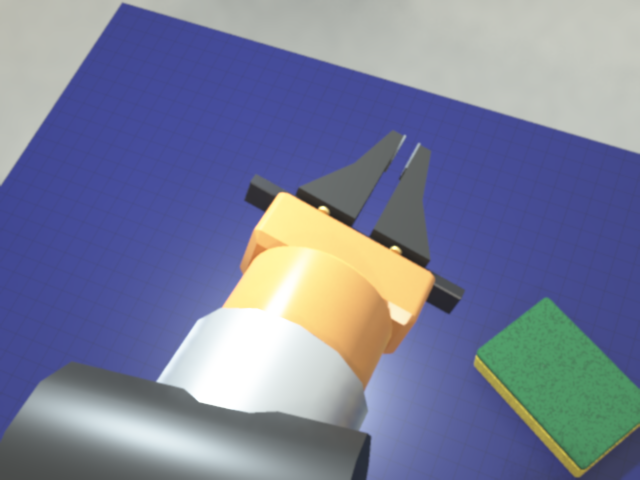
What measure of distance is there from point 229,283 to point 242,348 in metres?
0.349

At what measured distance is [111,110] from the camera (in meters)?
0.730

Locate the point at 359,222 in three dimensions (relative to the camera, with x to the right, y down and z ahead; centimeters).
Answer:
(2.9, -1.3, 66.9)

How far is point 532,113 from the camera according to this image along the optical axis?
5.029 feet

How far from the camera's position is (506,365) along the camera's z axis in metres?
0.584

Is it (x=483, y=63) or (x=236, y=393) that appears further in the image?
(x=483, y=63)

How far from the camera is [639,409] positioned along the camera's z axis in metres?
0.566

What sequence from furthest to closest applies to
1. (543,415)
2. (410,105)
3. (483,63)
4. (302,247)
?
(483,63) > (410,105) > (543,415) > (302,247)

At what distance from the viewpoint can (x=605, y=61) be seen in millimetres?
1575

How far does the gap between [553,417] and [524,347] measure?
0.160 ft

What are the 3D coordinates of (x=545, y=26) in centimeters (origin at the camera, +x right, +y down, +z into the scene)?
(40.2, -38.1, 161.9)

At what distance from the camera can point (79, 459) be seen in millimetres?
263

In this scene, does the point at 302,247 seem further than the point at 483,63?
No

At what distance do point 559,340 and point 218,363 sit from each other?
34.6cm

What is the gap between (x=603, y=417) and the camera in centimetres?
56.5

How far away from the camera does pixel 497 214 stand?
665mm

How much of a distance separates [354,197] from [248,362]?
11.3cm

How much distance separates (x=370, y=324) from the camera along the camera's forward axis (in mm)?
336

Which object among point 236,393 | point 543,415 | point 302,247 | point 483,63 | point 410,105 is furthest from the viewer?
point 483,63

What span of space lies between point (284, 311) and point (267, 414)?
0.146ft

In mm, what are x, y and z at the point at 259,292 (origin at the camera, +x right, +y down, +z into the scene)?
(-22, 19, 330)

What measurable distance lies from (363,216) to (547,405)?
192mm
